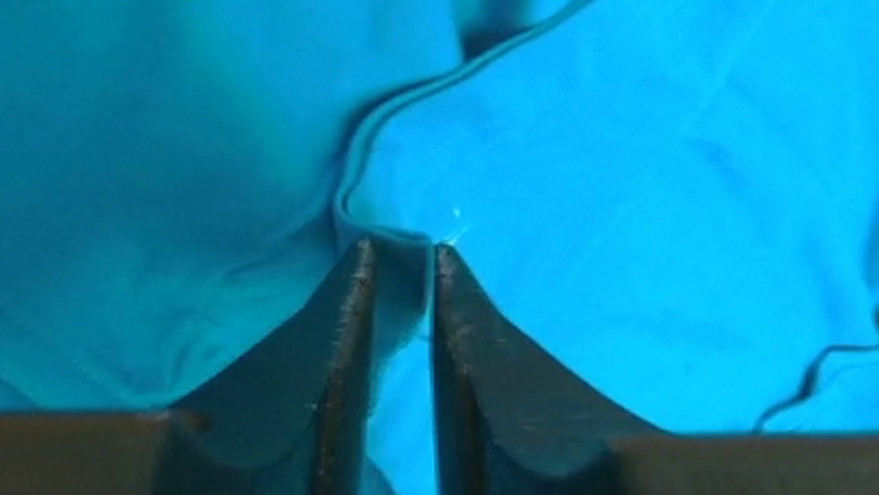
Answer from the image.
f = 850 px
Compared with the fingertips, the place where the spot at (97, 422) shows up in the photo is lower.
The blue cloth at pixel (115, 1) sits 6.5 cm from the gripper's fingertips.
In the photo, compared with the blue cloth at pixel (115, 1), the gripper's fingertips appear lower.
